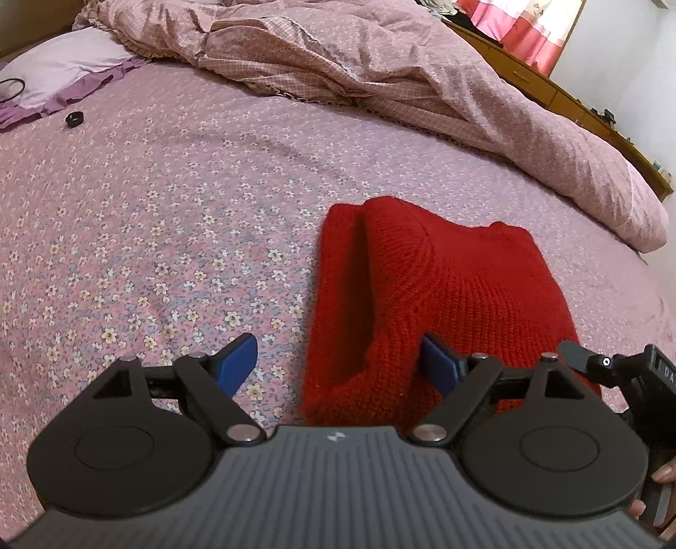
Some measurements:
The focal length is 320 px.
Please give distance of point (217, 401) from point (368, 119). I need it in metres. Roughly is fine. Approx. 0.56 m
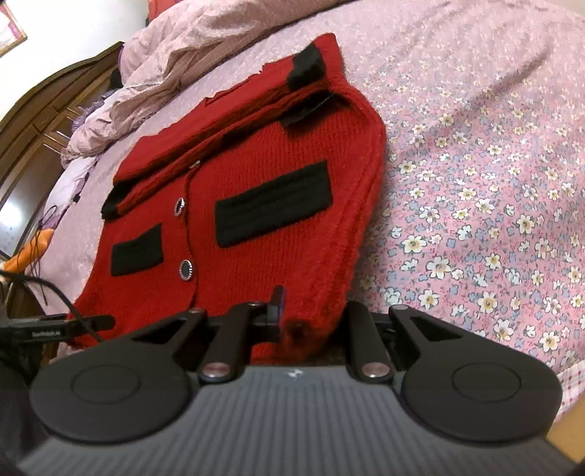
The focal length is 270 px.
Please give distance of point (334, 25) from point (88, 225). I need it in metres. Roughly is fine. Approx. 0.67 m
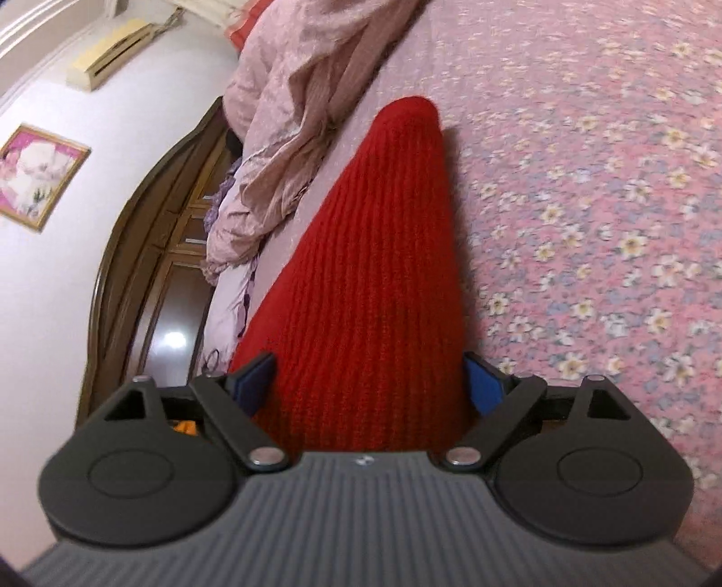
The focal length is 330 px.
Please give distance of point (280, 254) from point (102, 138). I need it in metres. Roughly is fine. Approx. 1.64 m
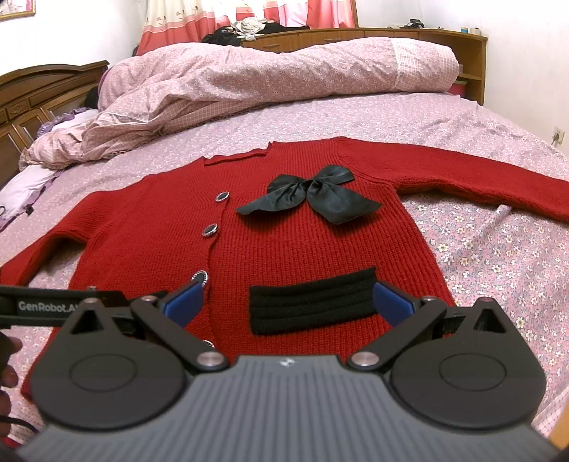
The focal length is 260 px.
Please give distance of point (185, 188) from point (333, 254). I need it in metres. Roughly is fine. Approx. 0.27 m
